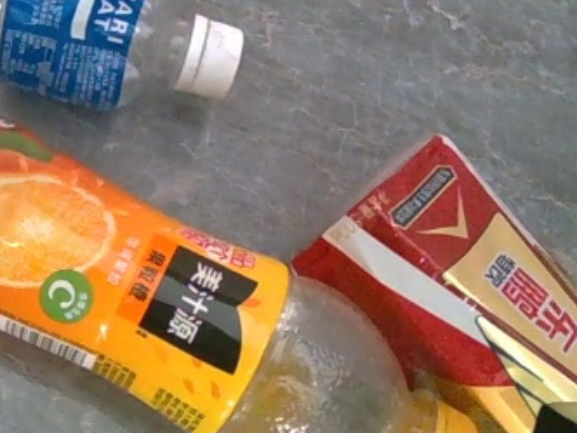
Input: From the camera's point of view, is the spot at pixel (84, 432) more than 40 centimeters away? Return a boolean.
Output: false
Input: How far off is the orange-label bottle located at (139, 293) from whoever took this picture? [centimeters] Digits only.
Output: 19.9
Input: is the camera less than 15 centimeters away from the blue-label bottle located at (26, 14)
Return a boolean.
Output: false
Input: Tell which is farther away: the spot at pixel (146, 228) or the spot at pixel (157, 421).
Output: spot at pixel (157, 421)
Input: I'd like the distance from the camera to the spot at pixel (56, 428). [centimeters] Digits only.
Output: 23.0
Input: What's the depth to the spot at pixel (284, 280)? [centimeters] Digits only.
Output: 21.7
